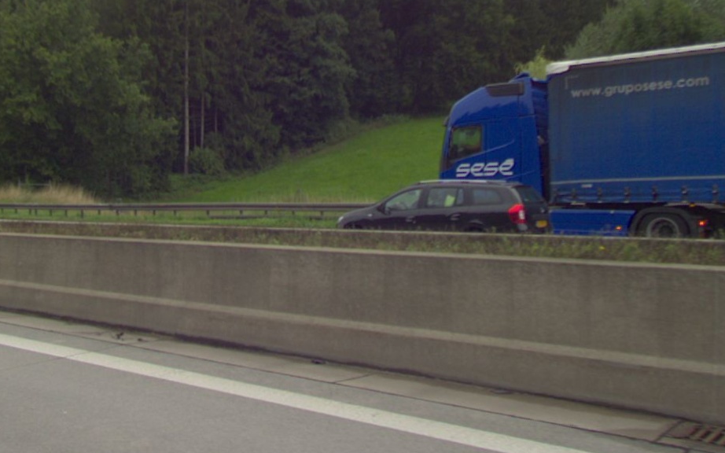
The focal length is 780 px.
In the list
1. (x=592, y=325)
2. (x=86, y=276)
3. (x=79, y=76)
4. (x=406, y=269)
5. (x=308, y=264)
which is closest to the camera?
(x=592, y=325)

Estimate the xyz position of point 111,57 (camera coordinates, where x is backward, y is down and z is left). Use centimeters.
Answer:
(-5772, -1255, 1930)

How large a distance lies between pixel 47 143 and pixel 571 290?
5355 cm

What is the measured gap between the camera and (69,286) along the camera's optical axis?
9.12 m

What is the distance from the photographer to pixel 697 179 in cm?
1671

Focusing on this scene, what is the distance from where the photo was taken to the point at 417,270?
667 cm

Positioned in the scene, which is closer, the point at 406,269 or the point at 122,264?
the point at 406,269

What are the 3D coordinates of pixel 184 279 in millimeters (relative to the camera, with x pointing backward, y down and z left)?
(-8104, 546, 1888)

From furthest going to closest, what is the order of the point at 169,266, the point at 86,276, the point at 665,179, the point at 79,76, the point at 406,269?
1. the point at 79,76
2. the point at 665,179
3. the point at 86,276
4. the point at 169,266
5. the point at 406,269

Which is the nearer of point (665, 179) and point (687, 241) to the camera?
point (687, 241)

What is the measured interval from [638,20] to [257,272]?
3056 cm

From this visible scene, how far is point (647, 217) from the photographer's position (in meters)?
13.6

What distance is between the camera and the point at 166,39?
2885 inches

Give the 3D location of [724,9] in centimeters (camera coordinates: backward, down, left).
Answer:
(-3658, -928, -1558)

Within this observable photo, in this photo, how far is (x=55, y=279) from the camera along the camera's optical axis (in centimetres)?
930

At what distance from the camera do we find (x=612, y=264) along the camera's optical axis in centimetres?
584

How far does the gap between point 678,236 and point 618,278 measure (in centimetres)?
215

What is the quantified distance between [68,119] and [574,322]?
57.8 meters

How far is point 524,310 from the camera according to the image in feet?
20.1

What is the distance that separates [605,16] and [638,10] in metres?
3.87

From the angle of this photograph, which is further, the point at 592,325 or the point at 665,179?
the point at 665,179

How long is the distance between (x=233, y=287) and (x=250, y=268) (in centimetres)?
33

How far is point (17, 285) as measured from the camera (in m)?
9.73
